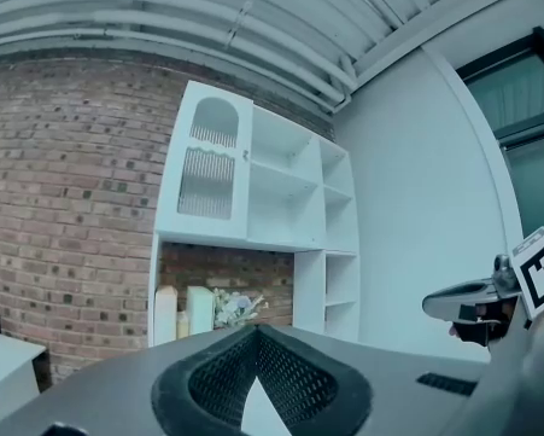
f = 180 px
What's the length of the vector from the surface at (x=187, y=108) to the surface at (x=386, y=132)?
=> Around 1.356 m
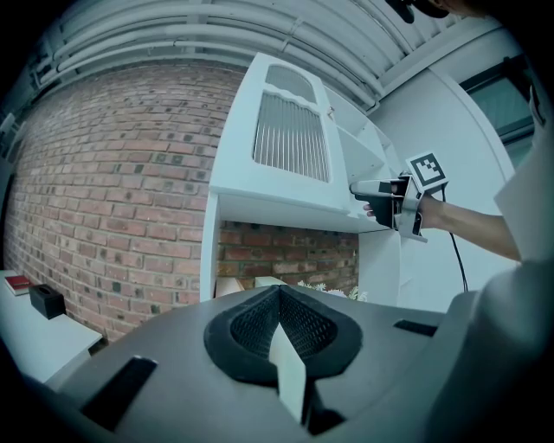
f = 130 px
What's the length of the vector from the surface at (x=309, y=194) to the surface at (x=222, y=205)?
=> Around 0.175 m
